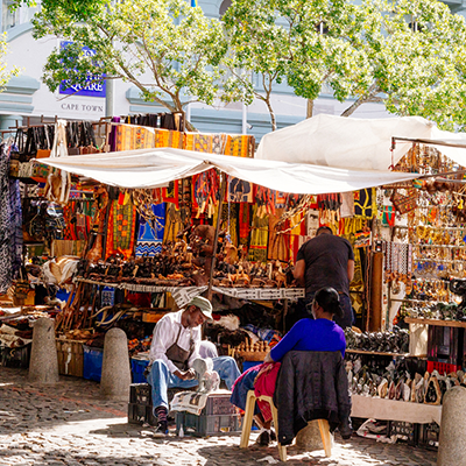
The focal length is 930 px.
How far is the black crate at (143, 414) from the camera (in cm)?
855.5
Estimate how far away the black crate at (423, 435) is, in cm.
791.8
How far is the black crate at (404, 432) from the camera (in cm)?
807.0
